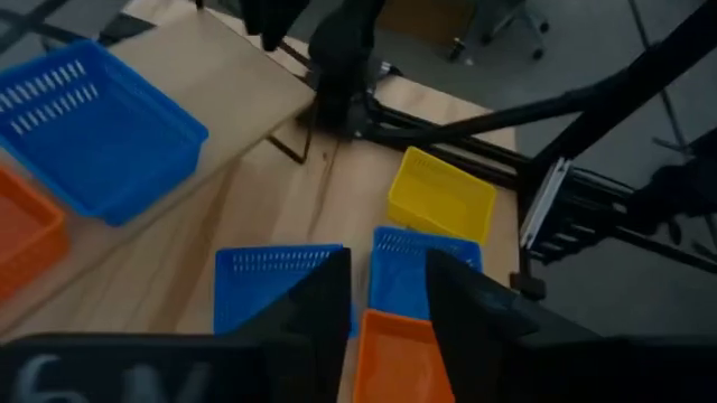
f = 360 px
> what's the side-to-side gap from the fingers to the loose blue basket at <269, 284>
Best guess: 12.7 centimeters left.
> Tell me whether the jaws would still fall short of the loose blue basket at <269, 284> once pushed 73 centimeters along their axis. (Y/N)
N.
